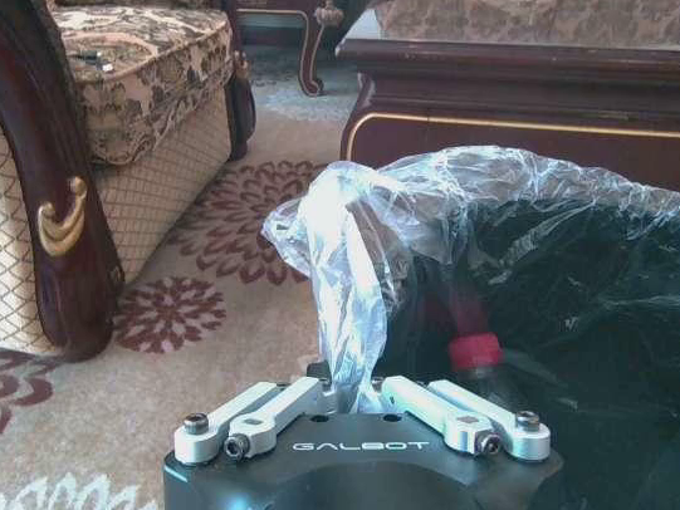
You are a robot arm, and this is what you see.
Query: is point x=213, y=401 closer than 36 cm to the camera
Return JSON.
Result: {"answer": false}
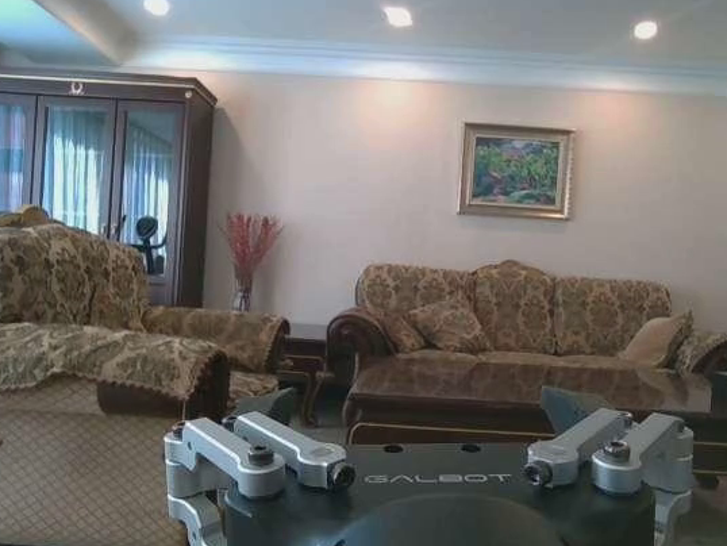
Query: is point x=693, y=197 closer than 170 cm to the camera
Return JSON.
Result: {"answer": false}
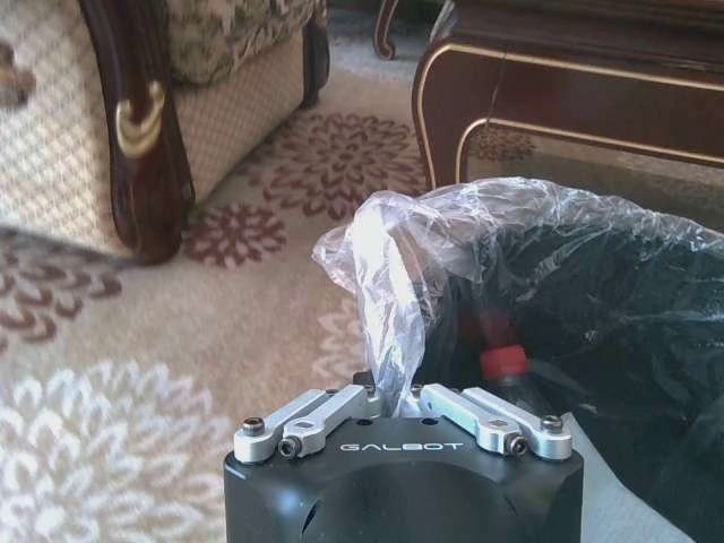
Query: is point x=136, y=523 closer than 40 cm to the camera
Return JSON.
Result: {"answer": false}
